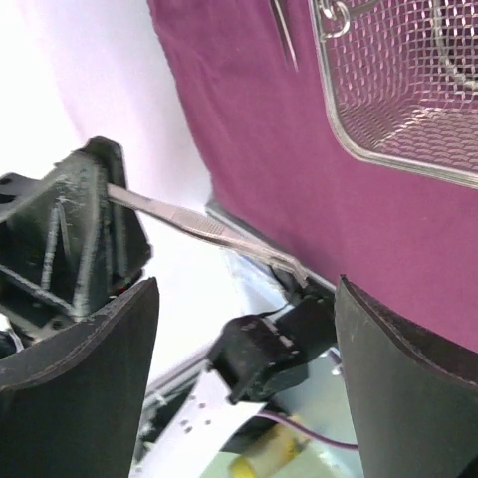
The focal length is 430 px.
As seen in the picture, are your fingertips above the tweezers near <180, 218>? no
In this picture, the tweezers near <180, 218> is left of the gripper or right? left
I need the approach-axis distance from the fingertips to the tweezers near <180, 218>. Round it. 3cm
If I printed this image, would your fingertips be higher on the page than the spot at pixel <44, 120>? no
